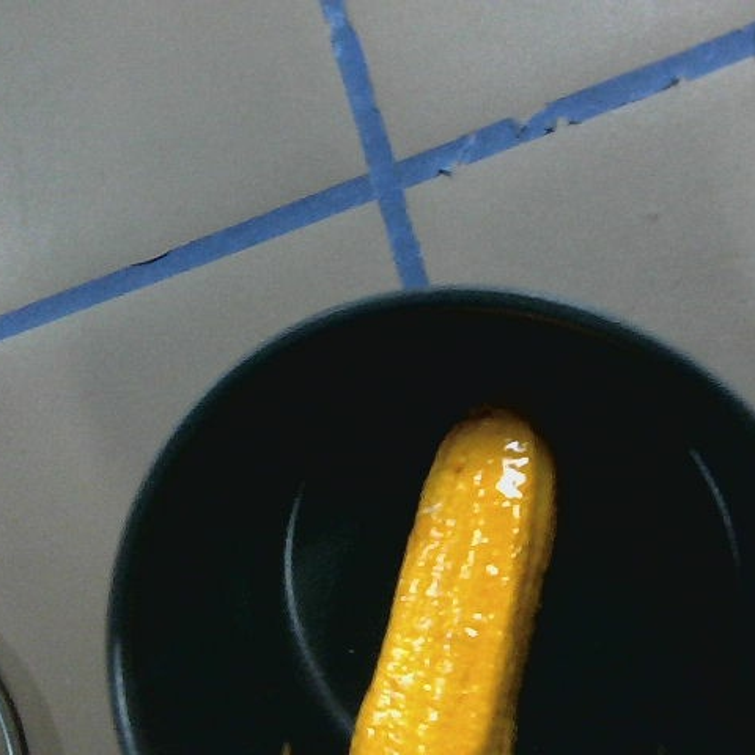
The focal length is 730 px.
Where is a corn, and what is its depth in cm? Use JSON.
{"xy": [445, 685], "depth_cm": 20.0}
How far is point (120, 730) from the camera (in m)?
0.19
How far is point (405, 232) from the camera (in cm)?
25.8
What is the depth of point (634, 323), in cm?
23.9
